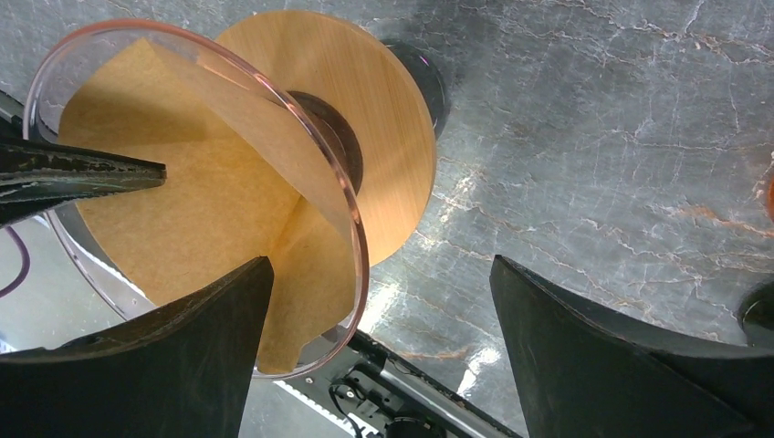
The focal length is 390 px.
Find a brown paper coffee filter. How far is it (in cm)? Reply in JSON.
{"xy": [178, 232], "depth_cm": 14.1}
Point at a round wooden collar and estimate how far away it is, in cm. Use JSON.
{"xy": [320, 58], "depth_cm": 15.3}
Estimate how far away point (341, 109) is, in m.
0.160
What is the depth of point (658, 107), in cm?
24.8
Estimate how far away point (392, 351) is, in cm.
41.7
